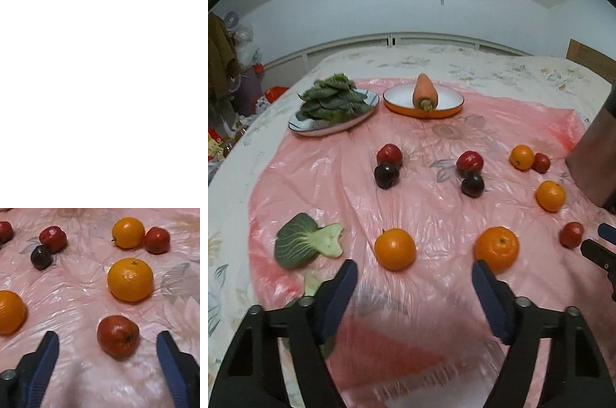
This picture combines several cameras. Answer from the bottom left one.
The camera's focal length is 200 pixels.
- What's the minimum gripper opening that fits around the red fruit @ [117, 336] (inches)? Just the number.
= 1.4
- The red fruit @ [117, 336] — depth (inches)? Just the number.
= 5.7
